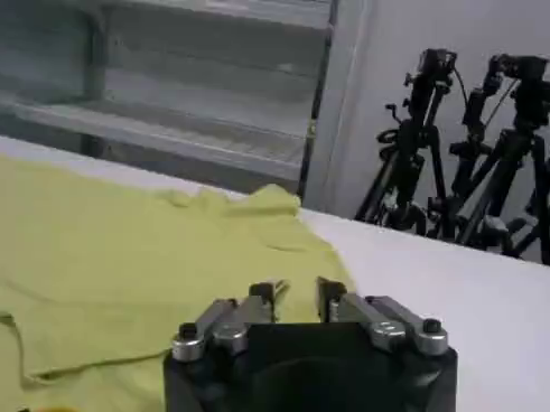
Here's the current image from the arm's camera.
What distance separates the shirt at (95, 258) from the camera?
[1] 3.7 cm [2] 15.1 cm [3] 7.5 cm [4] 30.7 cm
[4]
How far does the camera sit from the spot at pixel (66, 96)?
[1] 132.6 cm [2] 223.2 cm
[1]
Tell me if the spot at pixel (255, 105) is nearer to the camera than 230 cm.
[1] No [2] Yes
[2]
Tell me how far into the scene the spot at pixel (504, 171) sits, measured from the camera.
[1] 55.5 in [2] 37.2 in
[2]
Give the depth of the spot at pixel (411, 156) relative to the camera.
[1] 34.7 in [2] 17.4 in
[1]
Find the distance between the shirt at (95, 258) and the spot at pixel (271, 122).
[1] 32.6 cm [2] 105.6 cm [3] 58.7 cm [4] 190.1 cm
[2]
